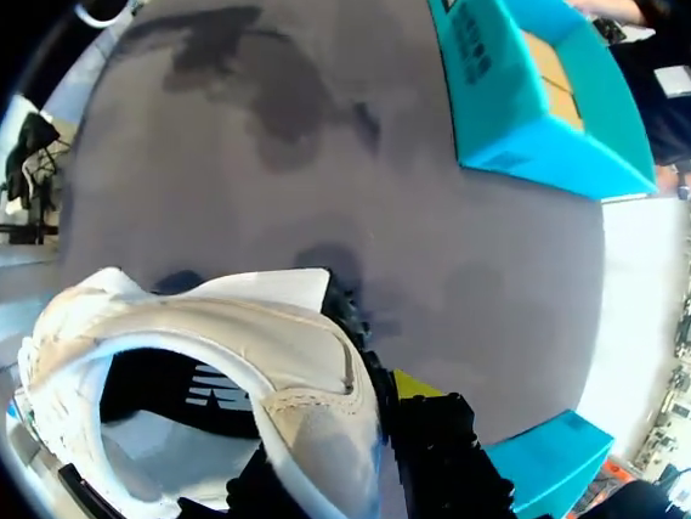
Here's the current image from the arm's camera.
The z-distance from the camera to pixel (567,391) is 28.5cm.
The direct distance between pixel (217,258) and pixel (411,350) works out to 23.1cm.
The camera depth at pixel (560,317) is 27.7cm.
By my estimate, pixel (411,350) is 26.2cm from the camera.
